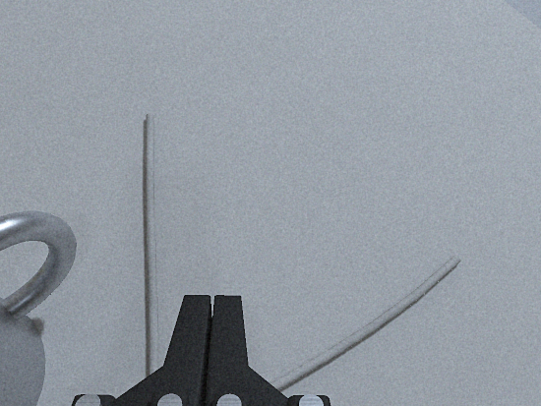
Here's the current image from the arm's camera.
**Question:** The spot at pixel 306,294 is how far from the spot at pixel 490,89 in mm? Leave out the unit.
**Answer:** 160

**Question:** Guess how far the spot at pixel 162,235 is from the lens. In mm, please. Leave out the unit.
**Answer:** 224

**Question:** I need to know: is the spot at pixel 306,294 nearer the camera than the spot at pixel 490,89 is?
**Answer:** yes

